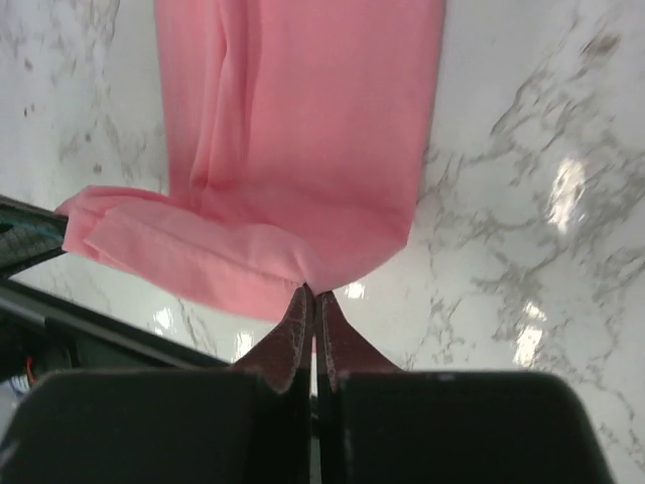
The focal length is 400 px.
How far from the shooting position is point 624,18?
15.8cm

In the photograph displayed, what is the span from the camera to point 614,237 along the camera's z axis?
17.9 cm

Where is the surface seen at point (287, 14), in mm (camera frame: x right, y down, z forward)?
(-18, -125, 214)

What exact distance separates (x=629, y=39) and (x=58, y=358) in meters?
0.52

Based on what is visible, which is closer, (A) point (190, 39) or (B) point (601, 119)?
(B) point (601, 119)

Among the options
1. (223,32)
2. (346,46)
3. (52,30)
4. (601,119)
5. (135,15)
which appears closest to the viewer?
(601,119)

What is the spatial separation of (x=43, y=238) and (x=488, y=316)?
0.805 ft

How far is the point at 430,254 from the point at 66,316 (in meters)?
0.38

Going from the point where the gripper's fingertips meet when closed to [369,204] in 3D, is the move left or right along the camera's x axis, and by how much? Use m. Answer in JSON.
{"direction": "right", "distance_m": 0.029}

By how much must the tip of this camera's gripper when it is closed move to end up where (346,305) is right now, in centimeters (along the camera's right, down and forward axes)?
(1.8, 1.9, 10.2)

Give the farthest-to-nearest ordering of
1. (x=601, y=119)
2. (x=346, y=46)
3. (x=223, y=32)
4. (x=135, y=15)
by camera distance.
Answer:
(x=135, y=15), (x=223, y=32), (x=346, y=46), (x=601, y=119)

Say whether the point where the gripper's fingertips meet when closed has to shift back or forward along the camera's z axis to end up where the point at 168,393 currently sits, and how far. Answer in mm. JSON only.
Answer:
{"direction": "back", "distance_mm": 116}

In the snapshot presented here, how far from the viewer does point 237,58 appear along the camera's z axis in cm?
23.0

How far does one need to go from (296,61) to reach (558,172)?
0.15 metres

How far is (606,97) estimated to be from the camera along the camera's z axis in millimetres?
167

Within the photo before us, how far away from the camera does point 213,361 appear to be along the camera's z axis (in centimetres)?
32.3

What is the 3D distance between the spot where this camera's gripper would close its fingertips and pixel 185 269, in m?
0.06

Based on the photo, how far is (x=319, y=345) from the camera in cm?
9.5

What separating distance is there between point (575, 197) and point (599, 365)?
0.09 meters

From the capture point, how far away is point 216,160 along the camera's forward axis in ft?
0.82

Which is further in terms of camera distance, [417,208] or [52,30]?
[52,30]

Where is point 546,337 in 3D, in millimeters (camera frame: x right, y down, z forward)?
(118, 49, 204)

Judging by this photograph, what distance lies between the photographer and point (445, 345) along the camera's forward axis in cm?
22.9

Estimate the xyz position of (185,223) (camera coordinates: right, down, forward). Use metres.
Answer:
(-0.064, -0.009, 0.186)

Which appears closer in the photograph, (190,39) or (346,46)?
(346,46)

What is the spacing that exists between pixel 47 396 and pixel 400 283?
8.29 inches

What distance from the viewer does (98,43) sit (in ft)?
0.93
